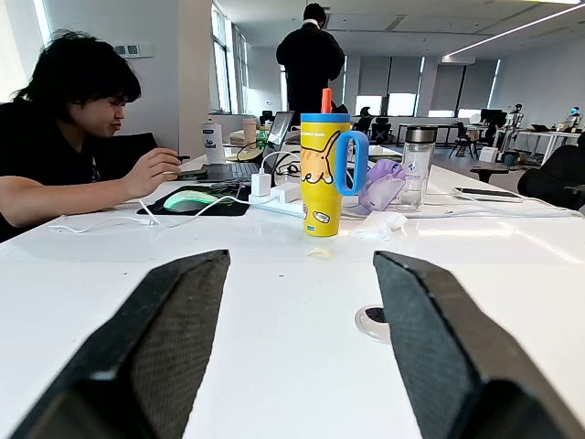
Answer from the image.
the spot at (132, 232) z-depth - 51.8 centimetres
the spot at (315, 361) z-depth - 24.6 centimetres
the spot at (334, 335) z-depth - 27.7 centimetres
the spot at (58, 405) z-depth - 4.4 centimetres
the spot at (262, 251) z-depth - 44.9 centimetres
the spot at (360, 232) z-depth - 53.3 centimetres
